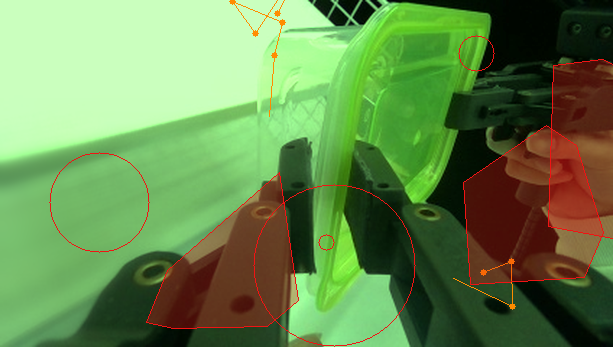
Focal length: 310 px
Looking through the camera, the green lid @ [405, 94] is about 18.2 cm away.
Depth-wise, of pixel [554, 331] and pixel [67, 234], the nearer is pixel [554, 331].
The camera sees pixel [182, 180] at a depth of 36.4 cm.
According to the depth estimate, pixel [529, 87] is 22.5 cm from the camera.
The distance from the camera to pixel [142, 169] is 34.7 cm.
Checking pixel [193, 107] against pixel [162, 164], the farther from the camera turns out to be pixel [193, 107].
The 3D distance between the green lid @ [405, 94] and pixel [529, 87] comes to 11.4 cm.
